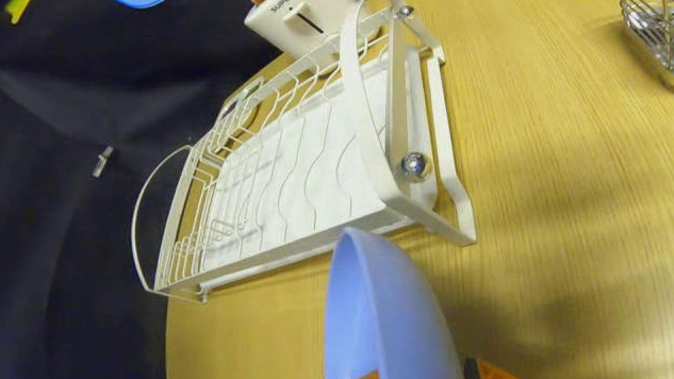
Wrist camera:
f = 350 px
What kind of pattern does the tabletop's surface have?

It has a streaky wood-grain pattern.

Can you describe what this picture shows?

A white wire rack stands on a wooden table, with a pale blue curved object in front of it, a white appliance behind it, part of a shiny metal object at the upper right, and dark fabric on the left.

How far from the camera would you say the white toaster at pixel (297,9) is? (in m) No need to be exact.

roughly 0.39m

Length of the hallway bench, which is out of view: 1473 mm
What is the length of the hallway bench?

The hallway bench is 1473 mm long.

